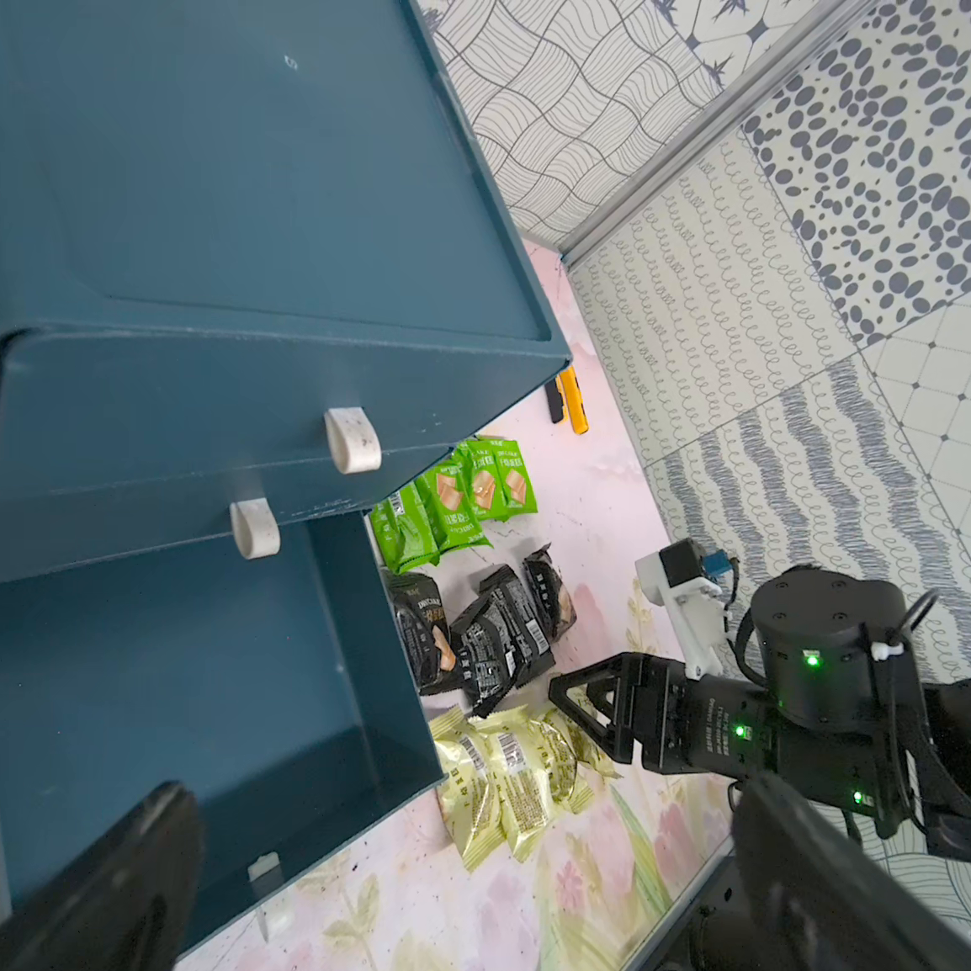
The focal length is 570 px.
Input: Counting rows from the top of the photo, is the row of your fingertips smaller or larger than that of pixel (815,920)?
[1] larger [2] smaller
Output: [2] smaller
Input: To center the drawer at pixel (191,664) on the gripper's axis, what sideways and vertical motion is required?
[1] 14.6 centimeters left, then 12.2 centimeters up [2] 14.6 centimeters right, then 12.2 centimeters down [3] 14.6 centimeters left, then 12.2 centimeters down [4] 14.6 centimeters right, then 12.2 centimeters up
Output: [3] 14.6 centimeters left, then 12.2 centimeters down
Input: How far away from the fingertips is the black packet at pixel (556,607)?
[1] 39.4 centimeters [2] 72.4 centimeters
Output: [1] 39.4 centimeters
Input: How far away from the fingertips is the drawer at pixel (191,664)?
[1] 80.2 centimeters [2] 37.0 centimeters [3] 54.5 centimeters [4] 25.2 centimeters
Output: [4] 25.2 centimeters
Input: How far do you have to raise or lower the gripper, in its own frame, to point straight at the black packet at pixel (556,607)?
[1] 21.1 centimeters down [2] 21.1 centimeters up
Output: [1] 21.1 centimeters down
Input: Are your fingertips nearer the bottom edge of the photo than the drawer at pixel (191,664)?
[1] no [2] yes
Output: [2] yes
